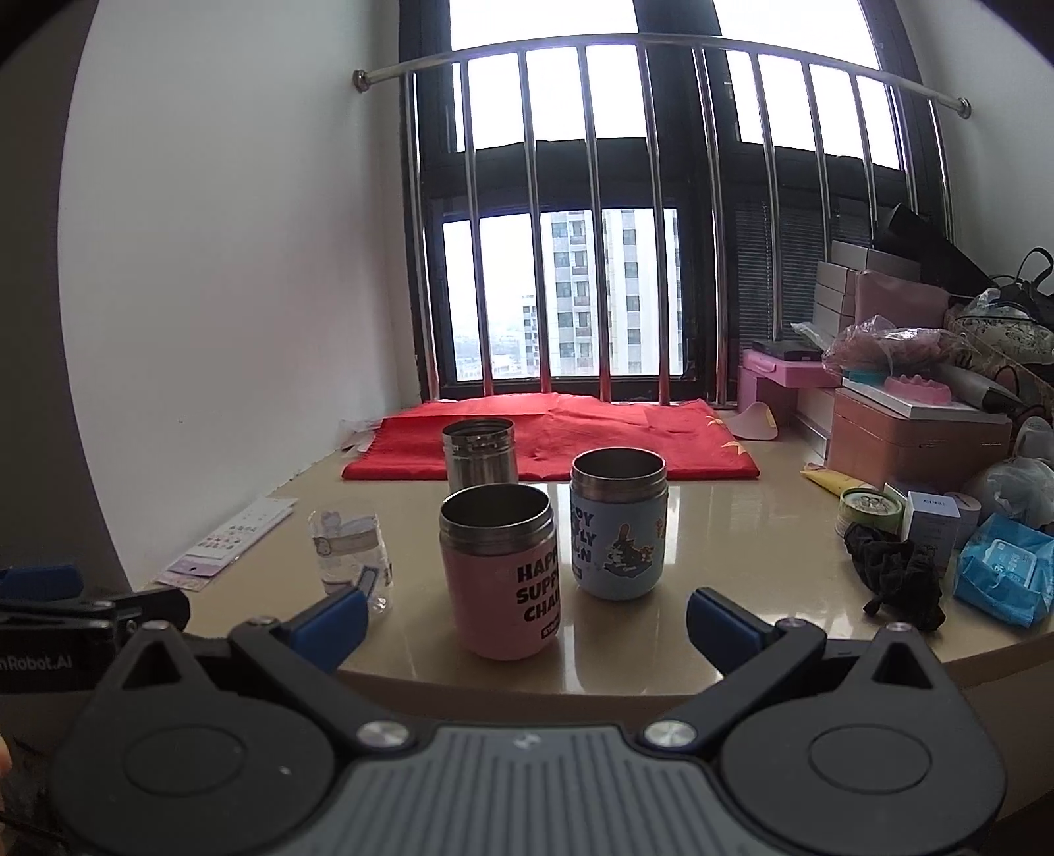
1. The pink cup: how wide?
approx. 0.078 meters
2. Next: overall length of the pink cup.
approx. 0.133 meters
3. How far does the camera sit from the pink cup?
approx. 0.306 meters
